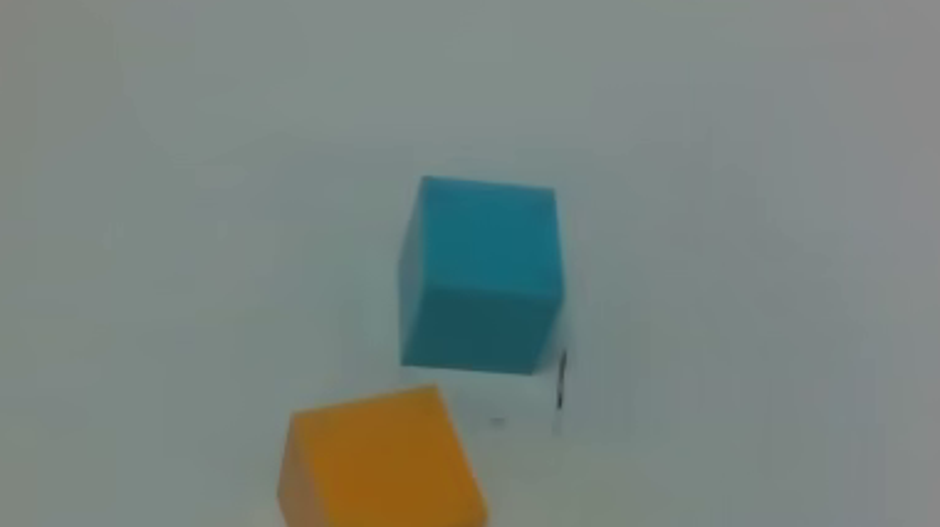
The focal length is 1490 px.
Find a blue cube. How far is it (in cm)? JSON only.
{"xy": [483, 270], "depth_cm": 41.5}
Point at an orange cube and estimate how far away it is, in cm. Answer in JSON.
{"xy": [384, 501], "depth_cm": 36.7}
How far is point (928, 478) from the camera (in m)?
0.444
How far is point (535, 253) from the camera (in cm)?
42.2
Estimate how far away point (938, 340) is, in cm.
47.9
